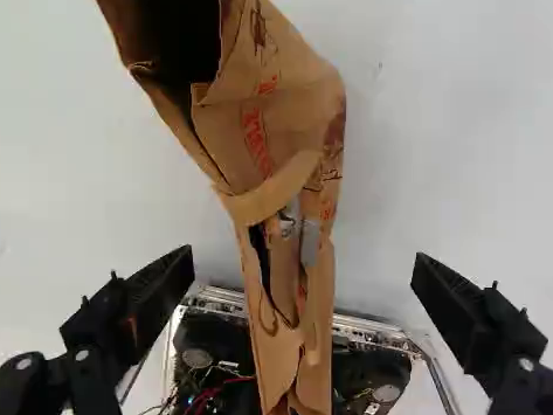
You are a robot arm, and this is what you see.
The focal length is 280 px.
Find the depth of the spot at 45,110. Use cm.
48.4 cm
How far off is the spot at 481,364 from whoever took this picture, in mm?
109 mm
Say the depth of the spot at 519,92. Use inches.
15.4 in
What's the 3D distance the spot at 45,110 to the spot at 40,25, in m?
0.131 m
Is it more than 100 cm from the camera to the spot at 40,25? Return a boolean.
false
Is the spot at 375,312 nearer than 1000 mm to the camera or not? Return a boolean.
true
